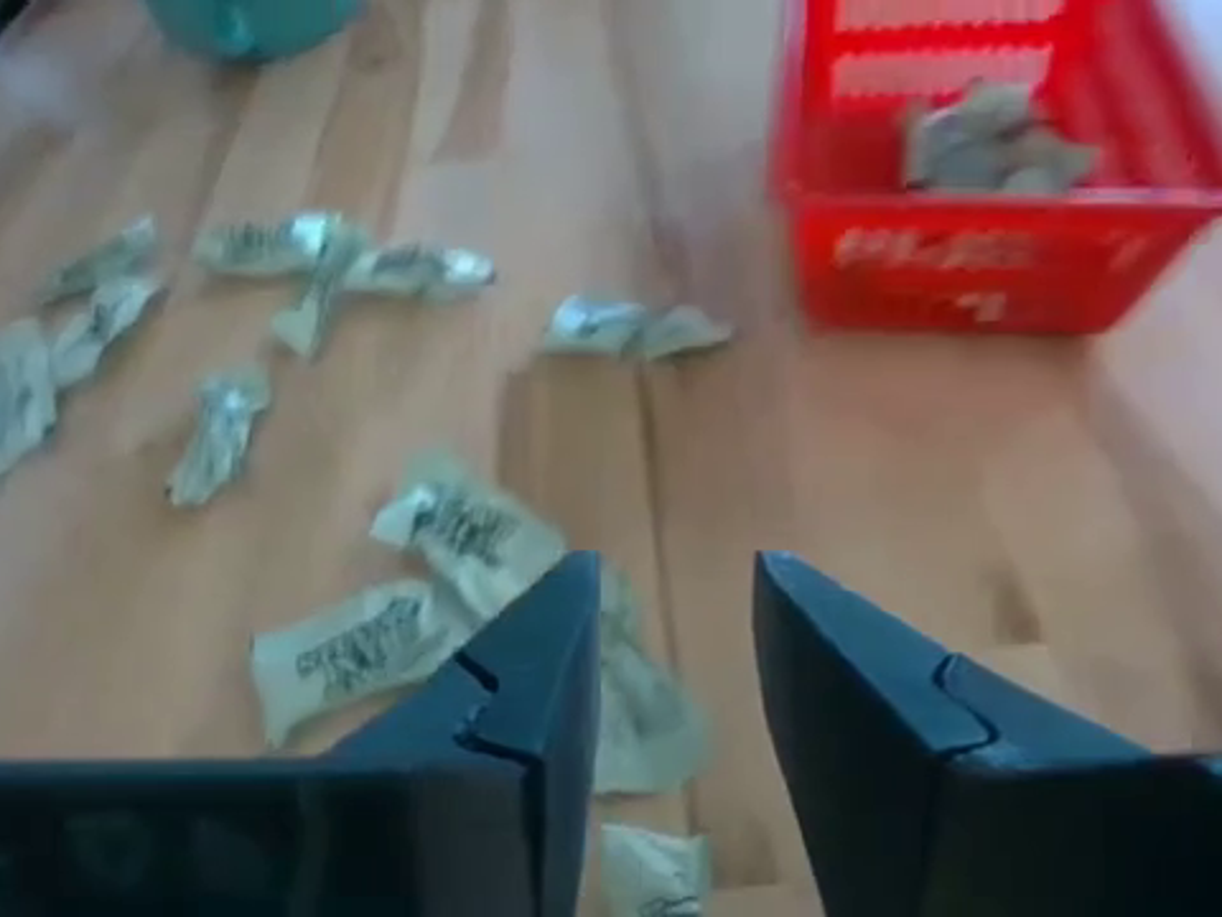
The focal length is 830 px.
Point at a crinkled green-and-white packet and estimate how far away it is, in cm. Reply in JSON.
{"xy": [653, 864], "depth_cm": 17.3}
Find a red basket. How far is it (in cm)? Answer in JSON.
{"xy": [917, 258], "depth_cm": 22.2}
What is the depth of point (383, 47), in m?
0.421
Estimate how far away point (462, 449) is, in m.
0.250
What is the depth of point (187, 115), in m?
0.404
